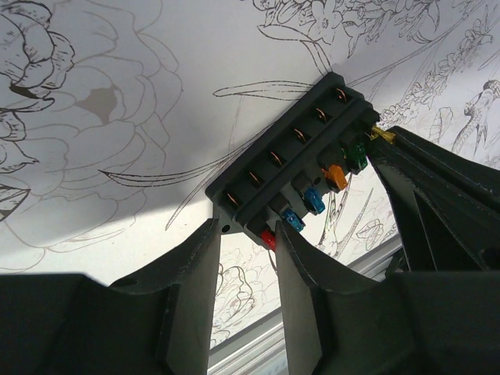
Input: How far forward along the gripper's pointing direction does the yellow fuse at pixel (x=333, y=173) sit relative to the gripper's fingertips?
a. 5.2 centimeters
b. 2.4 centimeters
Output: b.
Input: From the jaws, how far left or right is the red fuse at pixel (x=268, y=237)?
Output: 1.5 centimeters to the right
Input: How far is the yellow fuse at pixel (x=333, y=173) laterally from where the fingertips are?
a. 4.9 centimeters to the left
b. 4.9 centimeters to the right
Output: b.
